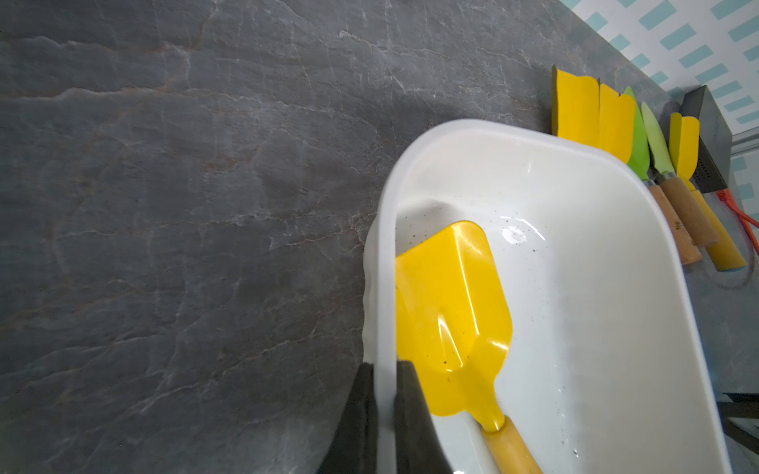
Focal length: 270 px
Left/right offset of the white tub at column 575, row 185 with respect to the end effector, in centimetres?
right by 11.4 centimeters

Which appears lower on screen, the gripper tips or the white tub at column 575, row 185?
the gripper tips

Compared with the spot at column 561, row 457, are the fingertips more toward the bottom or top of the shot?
top

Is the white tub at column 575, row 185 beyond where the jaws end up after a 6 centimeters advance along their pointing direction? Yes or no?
yes

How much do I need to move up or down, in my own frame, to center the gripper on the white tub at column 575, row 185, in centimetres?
up by 4.1 centimeters

